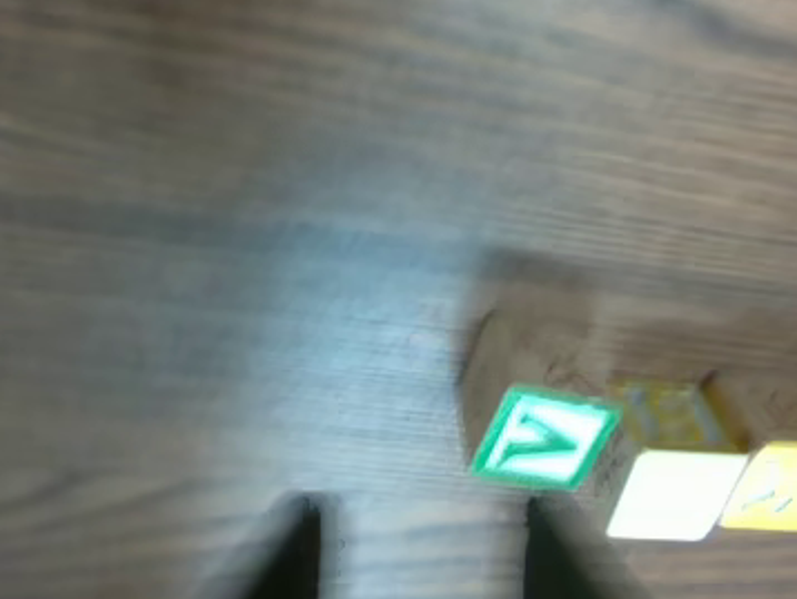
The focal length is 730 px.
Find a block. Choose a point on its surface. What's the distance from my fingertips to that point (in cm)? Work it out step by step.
Where the fingertips would meet: at (405, 529), depth ≈ 9.5 cm
Block: at (673, 459), depth ≈ 18.1 cm
Forward = object depth − fingertip depth = 18.1 − 9.5 = 8.6 cm
Right of the fingertips ≈ 6.6 cm
Down from the fingertips ≈ 1.3 cm
Straight-line distance = √(forward² + right² + down²) = √(8.6² + 6.6² + 1.3²) = 10.9 cm
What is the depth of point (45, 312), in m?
0.18
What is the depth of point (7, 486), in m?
0.22
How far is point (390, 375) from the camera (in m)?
0.20
